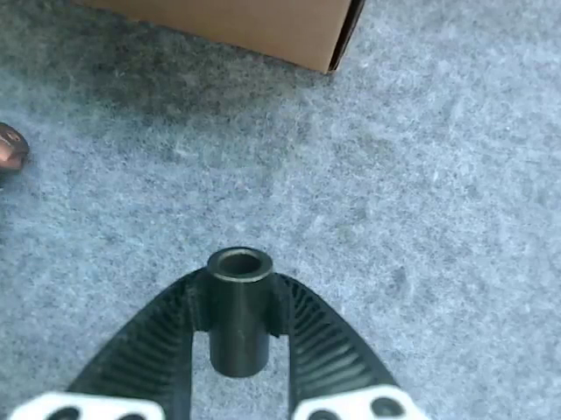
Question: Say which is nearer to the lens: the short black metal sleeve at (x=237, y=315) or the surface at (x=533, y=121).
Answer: short black metal sleeve at (x=237, y=315)

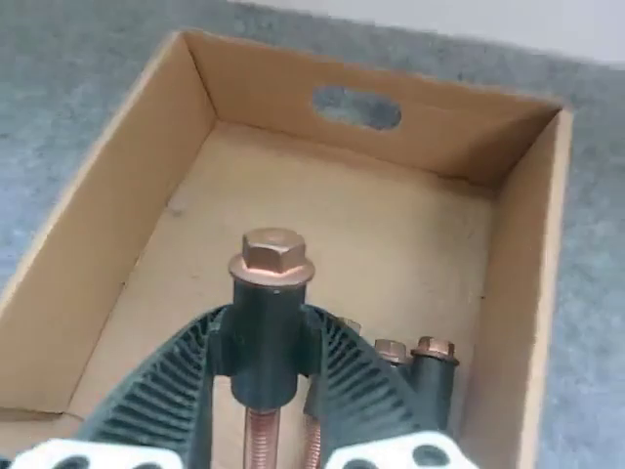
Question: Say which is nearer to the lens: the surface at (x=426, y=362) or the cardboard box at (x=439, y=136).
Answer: surface at (x=426, y=362)

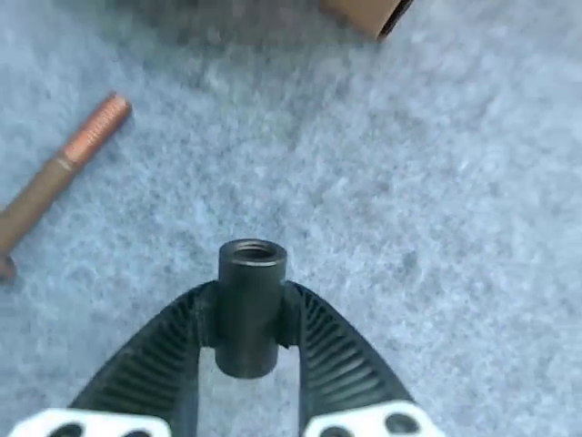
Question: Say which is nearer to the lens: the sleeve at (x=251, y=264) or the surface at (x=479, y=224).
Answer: sleeve at (x=251, y=264)

